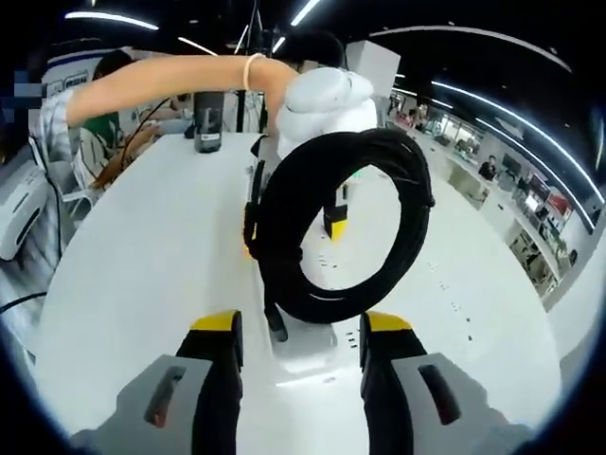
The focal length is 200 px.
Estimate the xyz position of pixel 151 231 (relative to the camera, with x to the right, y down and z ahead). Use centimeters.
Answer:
(-21.0, 0.6, 22.5)

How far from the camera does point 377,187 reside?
45.8cm

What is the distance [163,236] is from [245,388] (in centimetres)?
21.2

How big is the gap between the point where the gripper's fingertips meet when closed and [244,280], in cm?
10.9

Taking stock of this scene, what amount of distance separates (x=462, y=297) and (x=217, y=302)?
14.19 inches

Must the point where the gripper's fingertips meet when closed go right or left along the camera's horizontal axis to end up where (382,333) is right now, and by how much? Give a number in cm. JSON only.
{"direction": "right", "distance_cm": 2.7}

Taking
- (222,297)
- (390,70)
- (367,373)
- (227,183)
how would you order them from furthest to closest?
(390,70) > (227,183) > (222,297) > (367,373)

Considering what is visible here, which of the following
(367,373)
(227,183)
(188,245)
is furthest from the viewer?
(227,183)

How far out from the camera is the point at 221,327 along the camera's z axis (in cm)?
8.5

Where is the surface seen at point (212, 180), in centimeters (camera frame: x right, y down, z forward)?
(-16.7, -8.9, 34.6)

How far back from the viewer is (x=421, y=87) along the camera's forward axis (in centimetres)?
318.2

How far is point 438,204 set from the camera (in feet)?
1.617

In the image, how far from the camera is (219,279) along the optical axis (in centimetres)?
20.2

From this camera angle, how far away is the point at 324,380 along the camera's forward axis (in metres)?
0.142

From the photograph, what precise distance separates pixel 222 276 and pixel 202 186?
0.651 ft

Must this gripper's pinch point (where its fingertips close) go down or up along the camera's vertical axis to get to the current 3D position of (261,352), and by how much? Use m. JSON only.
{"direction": "down", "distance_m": 0.057}

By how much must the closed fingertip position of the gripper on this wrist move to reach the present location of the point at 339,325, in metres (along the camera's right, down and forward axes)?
(0.028, 0.045, 0.059)

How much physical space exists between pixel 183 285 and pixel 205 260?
4.3 centimetres

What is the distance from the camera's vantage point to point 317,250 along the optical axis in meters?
0.261

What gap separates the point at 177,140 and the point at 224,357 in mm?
633

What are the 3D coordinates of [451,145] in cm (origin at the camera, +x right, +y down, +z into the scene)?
(291.3, -159.6, 284.0)

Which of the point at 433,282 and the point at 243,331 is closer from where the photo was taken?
the point at 243,331

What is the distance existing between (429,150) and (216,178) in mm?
2707

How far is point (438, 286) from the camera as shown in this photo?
0.249 meters

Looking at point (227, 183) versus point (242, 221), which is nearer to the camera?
point (242, 221)

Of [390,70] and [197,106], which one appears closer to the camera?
[197,106]

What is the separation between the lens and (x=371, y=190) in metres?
0.438
